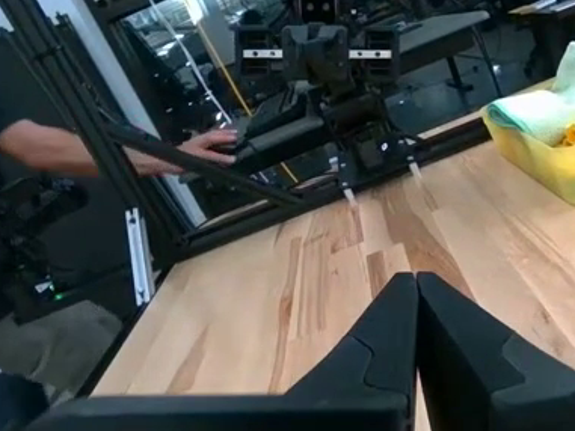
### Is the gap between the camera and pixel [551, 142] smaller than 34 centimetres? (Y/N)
N.

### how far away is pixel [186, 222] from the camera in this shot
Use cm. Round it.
Approx. 85 centimetres.

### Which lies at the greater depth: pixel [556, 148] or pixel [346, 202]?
Pixel [346, 202].

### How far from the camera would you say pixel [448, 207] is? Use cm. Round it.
Approx. 56 centimetres.

